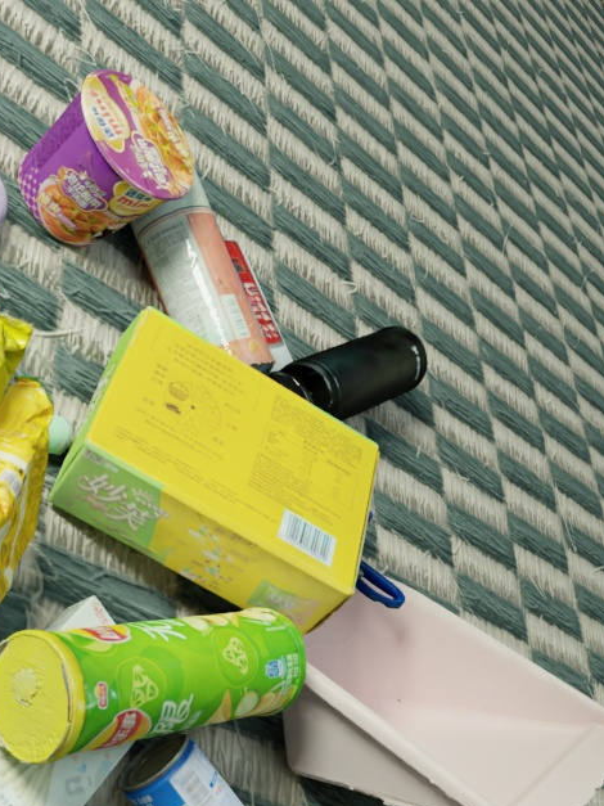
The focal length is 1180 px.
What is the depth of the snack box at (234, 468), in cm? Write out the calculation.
Edge pixels: (88, 405), (362, 555)
Real span parallel to the image plane ≈ 22.0 cm
Apparent span = √((362 - 88)² + (555 - 405)²) = 312 px
Distance = focal length × real span / apparent span = 1180 × 22.0 / 312 = 83.2 cm
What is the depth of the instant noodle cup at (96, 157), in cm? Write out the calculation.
Edge pixels: (22, 194), (172, 115)
Real span parallel to the image plane ≈ 12.9 cm
Apparent span = √((172 - 22)² + (194 - 115)²) = 170 px
Distance = focal length × real span / apparent span = 1180 × 12.9 / 170 = 89.5 cm
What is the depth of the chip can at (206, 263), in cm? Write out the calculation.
Edge pixels: (194, 176), (273, 368)
Real span parallel to the image plane ≈ 17.0 cm
Apparent span = √((273 - 194)² + (368 - 176)²) = 208 px
Distance = focal length × real span / apparent span = 1180 × 17.0 / 208 = 96.4 cm
